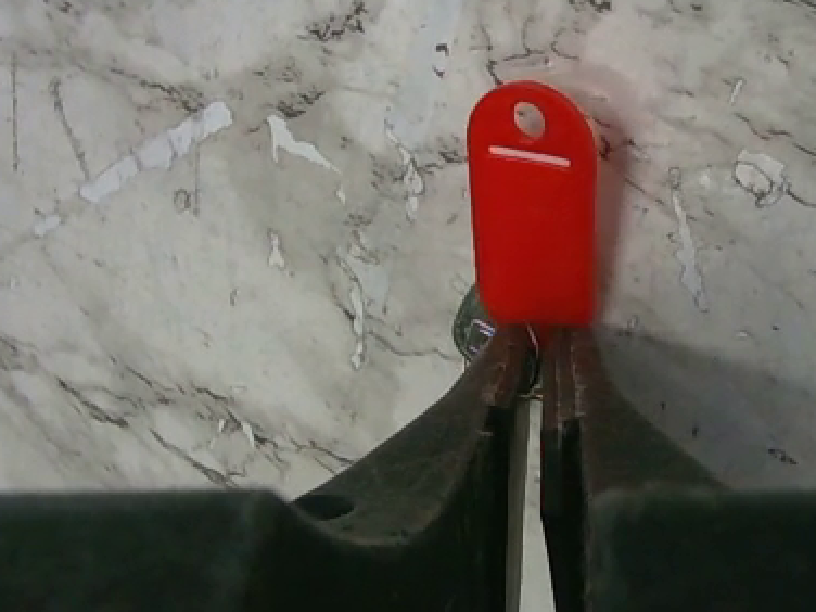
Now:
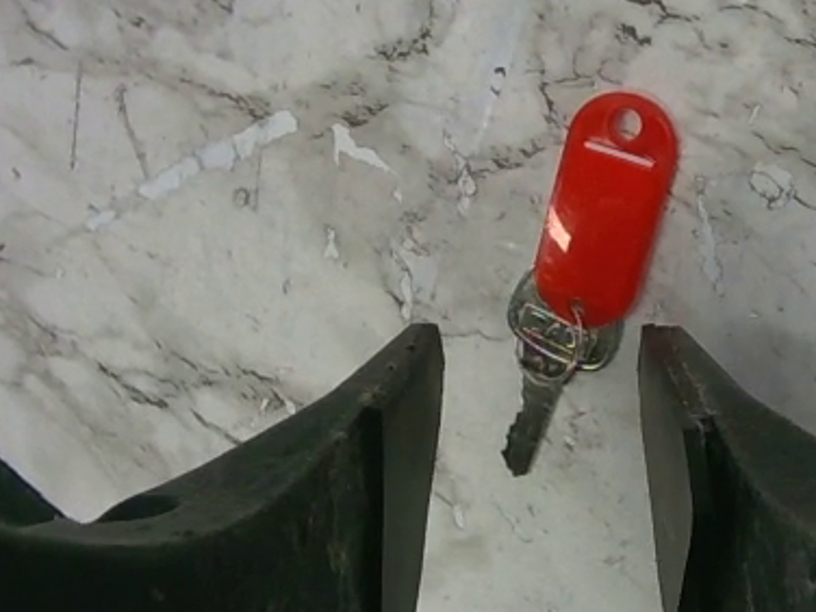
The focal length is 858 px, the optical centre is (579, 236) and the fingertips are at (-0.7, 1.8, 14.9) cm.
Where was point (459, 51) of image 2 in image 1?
[396, 26]
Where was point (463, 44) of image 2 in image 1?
[400, 18]
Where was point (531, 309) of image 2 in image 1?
[479, 327]
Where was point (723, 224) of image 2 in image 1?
[704, 226]
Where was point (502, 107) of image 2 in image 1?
[446, 91]
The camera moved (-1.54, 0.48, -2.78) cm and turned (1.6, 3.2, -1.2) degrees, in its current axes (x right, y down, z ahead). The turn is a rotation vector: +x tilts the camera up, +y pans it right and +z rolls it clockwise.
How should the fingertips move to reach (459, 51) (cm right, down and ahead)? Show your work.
Match in image 1: (396, 26)
Lens distortion: small
With the camera's turn undone = (396, 26) rotated by (-1.6, -3.2, 1.2) degrees = (351, 44)
Parallax in x = 351 - 459 = -108 px
Pixels from centre = 351 - 579 = -228 px
Depth = (focal length · move right - pixels from centre · move ahead) / parallax = (858 · (-1.54) - (-228) · (-2.78)) / (-108) = (-1321.32 - 633.84) / (-108) = -1955.16 / (-108) = 18.1 cm
Right of the camera = (x - centre x) · depth / focal length = (459 - 579) · 18.1 / 858 = -2.5 cm
Down from the camera = (y - centre y) · depth / focal length = (51 - 236) · 18.1 / 858 = -3.9 cm
Offset = (right, down, depth) - fingertips = (-2.5, -3.9, 18.1) - (-0.7, 1.8, 14.9) = (-1.8, -5.7, 3.2) cm
Would the fingertips close on that exact spot? no
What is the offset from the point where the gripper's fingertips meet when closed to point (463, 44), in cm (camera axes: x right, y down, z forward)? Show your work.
Match in image 1: (400, 18)
Lens distortion: small
With the camera's turn undone = (400, 18) rotated by (-1.6, -3.2, 1.2) degrees = (355, 36)
Parallax in x = 355 - 463 = -108 px
Pixels from centre = 355 - 579 = -224 px
Depth = (focal length · move right - pixels from centre · move ahead) / parallax = (858 · (-1.54) - (-224) · (-2.78)) / (-108) = (-1321.32 - 622.72) / (-108) = -1944.04 / (-108) = 18.0 cm
Right of the camera = (x - centre x) · depth / focal length = (463 - 579) · 18.0 / 858 = -2.4 cm
Down from the camera = (y - centre y) · depth / focal length = (44 - 236) · 18.0 / 858 = -4.0 cm
Offset = (right, down, depth) - fingertips = (-2.4, -4.0, 18.0) - (-0.7, 1.8, 14.9) = (-1.7, -5.8, 3.1) cm
Would the fingertips close on that exact spot? no
